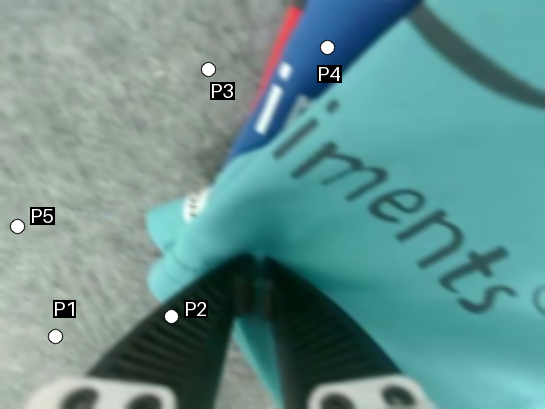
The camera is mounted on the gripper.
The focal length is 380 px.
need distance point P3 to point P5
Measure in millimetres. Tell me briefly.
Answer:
About 108 mm apart.
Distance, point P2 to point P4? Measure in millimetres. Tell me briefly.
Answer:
Straight line: 76 mm.
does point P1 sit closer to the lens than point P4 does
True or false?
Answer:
False.
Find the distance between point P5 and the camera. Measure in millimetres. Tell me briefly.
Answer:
About 157 mm from the camera.
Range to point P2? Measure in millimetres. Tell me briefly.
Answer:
Roughly 97 mm.
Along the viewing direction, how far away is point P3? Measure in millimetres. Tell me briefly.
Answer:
Roughly 113 mm from the viewpoint.
